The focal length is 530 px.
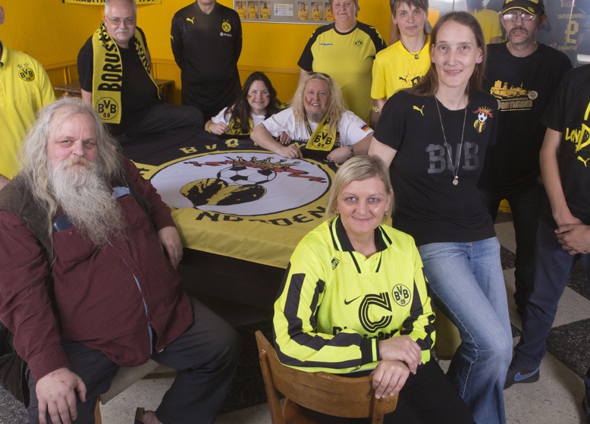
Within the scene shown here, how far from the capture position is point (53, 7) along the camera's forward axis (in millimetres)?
4732

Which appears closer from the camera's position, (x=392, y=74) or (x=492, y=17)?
(x=392, y=74)

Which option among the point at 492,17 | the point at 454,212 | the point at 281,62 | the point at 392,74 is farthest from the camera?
the point at 281,62

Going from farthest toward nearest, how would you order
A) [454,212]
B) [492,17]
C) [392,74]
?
[492,17], [392,74], [454,212]

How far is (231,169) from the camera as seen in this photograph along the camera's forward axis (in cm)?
278

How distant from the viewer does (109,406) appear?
225 centimetres

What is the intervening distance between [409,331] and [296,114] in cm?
183

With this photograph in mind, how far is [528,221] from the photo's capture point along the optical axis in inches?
99.2

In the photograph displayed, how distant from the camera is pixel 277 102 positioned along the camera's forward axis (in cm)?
353

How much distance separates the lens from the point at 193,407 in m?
1.92

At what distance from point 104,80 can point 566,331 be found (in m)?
2.92

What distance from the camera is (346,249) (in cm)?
155

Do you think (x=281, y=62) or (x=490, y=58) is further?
(x=281, y=62)

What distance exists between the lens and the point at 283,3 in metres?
4.56

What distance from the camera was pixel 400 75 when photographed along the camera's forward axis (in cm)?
289

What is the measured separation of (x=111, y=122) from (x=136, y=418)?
1.93 meters

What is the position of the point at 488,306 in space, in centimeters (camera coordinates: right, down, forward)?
(63, 30, 171)

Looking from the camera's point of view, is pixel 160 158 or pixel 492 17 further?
pixel 492 17

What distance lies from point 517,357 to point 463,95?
1.20m

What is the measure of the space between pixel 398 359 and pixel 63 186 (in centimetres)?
119

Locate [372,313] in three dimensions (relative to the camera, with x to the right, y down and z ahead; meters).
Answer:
(0.23, 0.30, 1.55)

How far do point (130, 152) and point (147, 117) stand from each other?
431 millimetres

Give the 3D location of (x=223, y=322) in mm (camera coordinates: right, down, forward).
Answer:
(-266, 410, 1993)
